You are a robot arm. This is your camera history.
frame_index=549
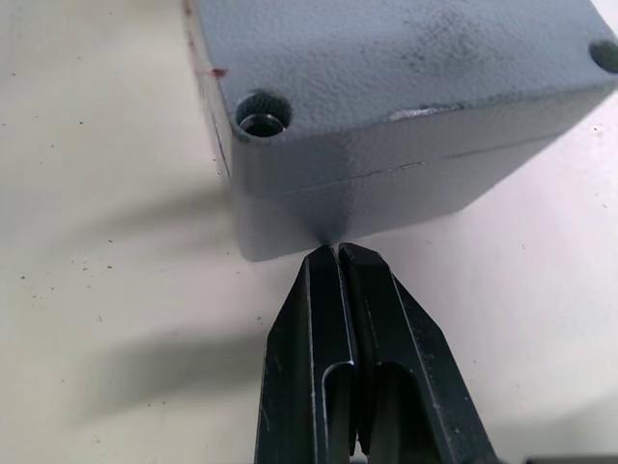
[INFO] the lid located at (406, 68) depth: 6 cm
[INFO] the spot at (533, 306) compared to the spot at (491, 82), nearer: the spot at (491, 82)
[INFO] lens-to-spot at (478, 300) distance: 11 cm
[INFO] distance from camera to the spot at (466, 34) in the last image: 6 cm
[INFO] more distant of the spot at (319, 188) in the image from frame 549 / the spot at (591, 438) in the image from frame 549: the spot at (591, 438) in the image from frame 549
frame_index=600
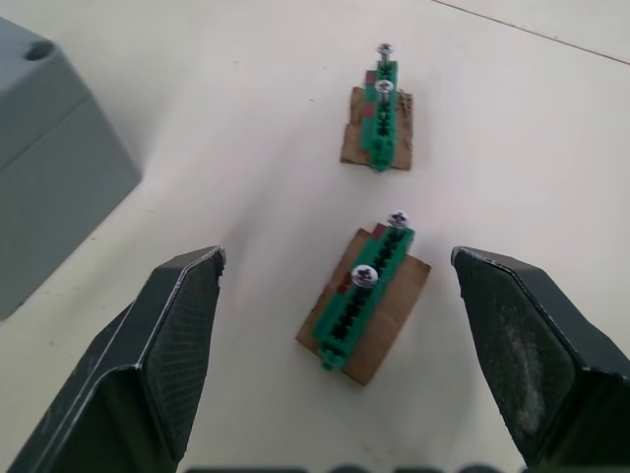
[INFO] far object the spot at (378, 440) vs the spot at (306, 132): the spot at (306, 132)
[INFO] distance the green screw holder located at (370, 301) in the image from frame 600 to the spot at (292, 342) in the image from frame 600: 3 cm
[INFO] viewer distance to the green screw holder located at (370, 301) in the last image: 11 cm
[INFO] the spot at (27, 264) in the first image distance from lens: 10 cm
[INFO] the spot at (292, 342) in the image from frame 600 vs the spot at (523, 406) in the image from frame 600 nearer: the spot at (523, 406) in the image from frame 600
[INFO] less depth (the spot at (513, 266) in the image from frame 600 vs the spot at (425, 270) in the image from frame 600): the spot at (513, 266) in the image from frame 600
